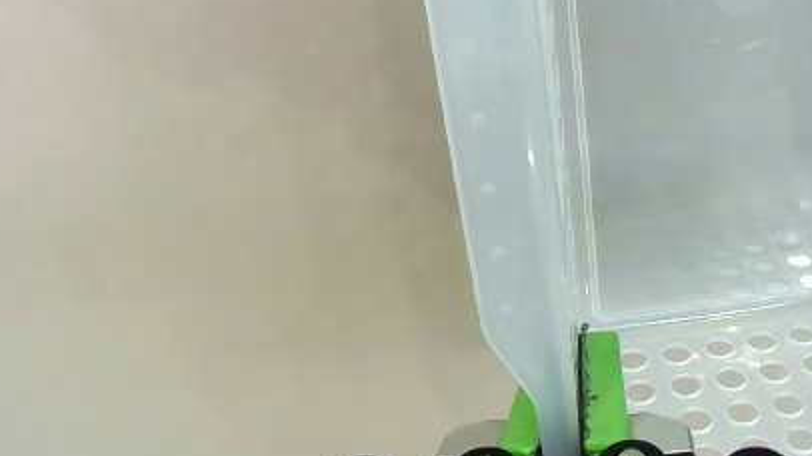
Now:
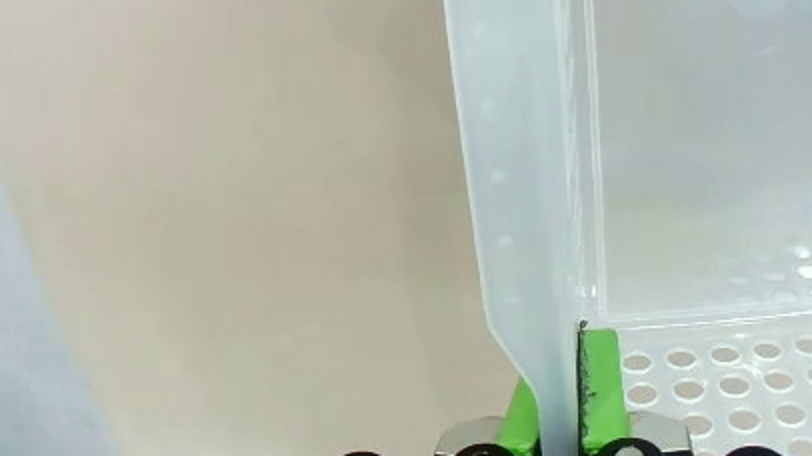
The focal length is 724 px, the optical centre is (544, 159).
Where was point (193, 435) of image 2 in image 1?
out of view
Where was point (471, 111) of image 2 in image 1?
moved
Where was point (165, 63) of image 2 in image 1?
out of view
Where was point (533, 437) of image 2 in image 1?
on the gripper
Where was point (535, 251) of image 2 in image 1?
moved
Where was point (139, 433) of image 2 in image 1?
out of view
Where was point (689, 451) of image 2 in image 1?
on the gripper
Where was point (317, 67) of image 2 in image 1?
out of view
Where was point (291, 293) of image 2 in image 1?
out of view
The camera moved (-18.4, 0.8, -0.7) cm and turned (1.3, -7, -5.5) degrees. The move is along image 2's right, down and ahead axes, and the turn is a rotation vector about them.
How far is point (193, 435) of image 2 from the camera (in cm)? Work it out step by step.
Match in image 1: out of view, so can't triangulate
Estimated depth ≈ 29.2 cm
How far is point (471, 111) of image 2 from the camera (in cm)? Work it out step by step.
Match in image 1: it moved, so can't triangulate
Estimated depth ≈ 9.1 cm
